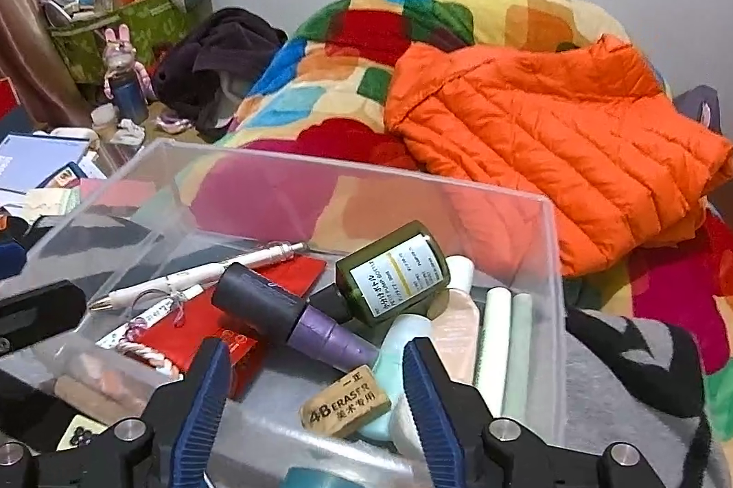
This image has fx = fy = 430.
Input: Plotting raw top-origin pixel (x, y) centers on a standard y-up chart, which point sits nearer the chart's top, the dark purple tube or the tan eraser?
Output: the tan eraser
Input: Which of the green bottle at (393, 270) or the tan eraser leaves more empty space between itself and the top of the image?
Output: the tan eraser
